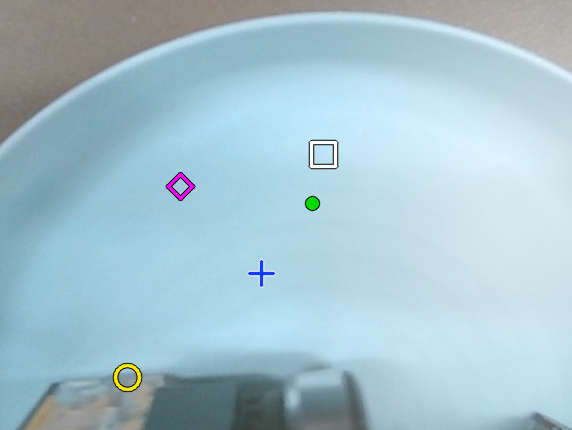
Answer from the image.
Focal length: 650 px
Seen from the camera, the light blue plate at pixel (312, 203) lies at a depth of 140 mm.
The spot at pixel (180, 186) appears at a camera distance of 138 mm.
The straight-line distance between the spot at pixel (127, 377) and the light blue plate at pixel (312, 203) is 56 mm.
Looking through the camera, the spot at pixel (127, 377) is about 143 mm away.
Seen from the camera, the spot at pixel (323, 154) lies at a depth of 138 mm.
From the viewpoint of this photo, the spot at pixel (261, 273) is 143 mm away.
